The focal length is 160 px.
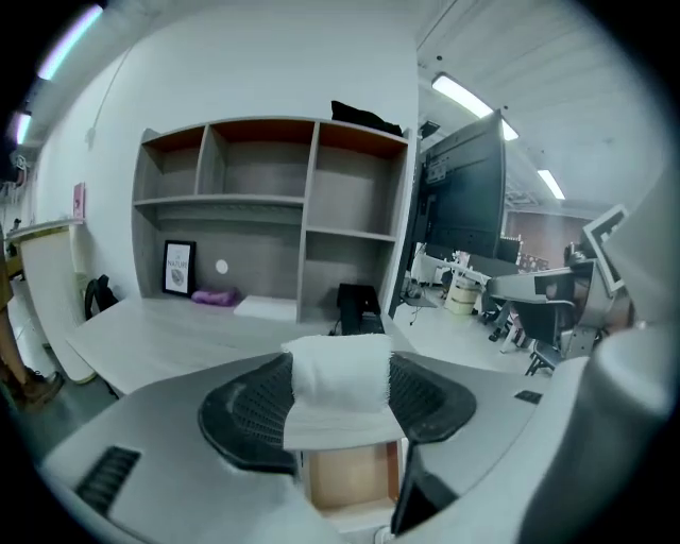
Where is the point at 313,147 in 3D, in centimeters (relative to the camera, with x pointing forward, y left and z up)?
(33.1, 6.1, 30.3)

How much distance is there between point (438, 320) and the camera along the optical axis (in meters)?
2.079

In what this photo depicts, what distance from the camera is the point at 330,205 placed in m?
0.497

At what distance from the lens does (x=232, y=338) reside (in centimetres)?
33.8

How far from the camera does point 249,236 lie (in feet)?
1.613

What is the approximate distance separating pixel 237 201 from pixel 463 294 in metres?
2.970

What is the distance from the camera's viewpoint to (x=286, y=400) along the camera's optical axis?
77 millimetres

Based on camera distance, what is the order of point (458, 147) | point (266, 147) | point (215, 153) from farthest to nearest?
point (458, 147)
point (266, 147)
point (215, 153)

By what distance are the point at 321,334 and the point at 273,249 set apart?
0.317 m

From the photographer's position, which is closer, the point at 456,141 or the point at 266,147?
the point at 266,147

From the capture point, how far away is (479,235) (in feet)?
1.846

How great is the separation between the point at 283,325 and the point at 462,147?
3.773 ft

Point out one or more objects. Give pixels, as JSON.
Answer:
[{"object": "drawer", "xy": [351, 478]}]

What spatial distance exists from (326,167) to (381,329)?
0.525 meters

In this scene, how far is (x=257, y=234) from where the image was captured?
1.620ft

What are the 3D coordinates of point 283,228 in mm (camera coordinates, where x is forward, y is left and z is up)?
(501, 184, 139)

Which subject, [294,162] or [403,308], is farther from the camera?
[403,308]

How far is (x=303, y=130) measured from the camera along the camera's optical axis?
35.1 cm
